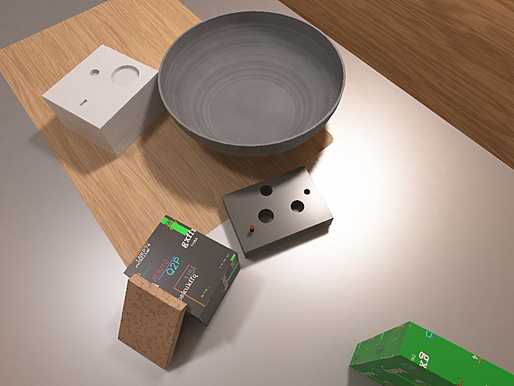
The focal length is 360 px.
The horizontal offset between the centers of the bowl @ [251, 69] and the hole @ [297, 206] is 6.9 inches.
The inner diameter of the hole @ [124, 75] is 1.5 inches.
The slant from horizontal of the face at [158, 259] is 0 deg.
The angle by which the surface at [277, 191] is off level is 0 deg.
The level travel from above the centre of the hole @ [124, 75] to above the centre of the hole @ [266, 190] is 9.6 inches.
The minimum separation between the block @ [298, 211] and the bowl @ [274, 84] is 1.0 inches.
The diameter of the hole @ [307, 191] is 0.3 inches.
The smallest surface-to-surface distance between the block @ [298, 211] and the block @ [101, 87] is 6.4 inches.
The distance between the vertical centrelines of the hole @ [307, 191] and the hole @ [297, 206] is 0.9 inches.
